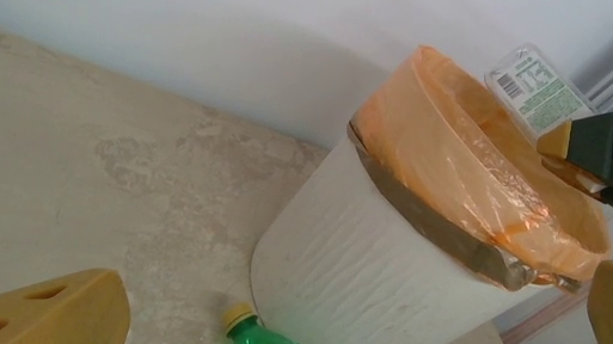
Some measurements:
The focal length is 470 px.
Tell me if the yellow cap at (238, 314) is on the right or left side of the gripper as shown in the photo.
Left
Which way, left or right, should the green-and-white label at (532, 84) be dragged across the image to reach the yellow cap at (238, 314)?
Left
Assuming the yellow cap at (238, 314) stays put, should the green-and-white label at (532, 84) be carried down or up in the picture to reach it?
Down
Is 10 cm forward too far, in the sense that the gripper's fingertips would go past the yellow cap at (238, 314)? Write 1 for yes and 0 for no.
0
